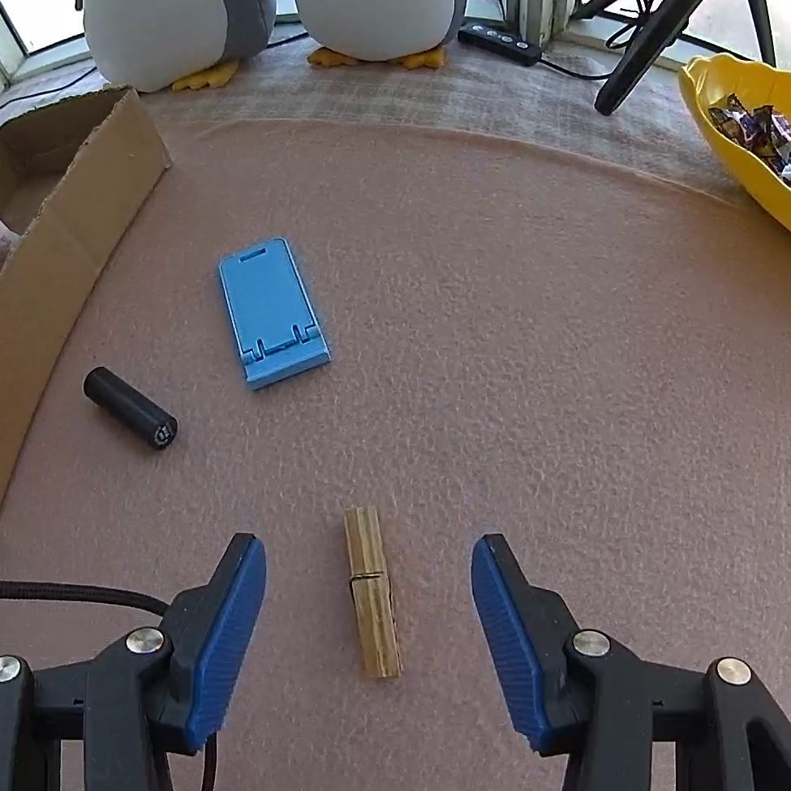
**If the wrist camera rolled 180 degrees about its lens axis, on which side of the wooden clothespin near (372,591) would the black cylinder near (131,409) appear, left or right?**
Right

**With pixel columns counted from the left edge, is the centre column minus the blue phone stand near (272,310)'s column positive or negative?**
Positive

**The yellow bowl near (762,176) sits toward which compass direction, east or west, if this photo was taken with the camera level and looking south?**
West

